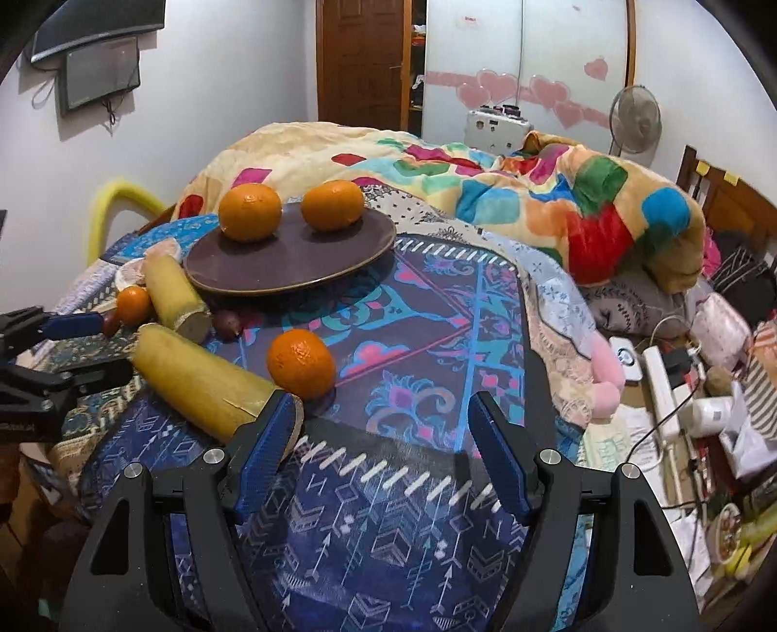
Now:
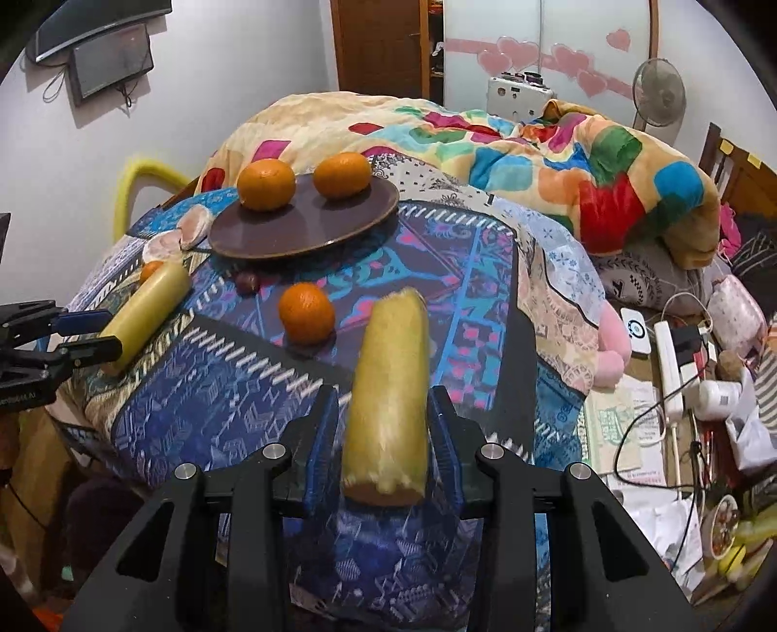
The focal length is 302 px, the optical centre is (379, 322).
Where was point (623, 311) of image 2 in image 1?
[612, 341]
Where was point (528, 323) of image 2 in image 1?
[541, 363]
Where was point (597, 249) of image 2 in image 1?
[585, 280]
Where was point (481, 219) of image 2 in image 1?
[483, 254]
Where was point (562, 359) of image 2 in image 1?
[558, 394]
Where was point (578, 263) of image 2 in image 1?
[568, 295]
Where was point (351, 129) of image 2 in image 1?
[334, 160]
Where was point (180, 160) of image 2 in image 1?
[157, 186]
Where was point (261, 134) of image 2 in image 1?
[242, 162]
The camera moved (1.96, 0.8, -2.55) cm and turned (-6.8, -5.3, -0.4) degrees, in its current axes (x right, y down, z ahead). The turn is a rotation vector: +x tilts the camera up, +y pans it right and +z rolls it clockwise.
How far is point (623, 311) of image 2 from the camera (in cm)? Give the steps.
In image 1: (612, 341)
Lens distortion: too large to triangulate
Depth ≈ 41.6 cm
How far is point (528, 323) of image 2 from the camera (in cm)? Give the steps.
In image 1: (541, 363)
Lens distortion: too large to triangulate
Depth ≈ 19.6 cm
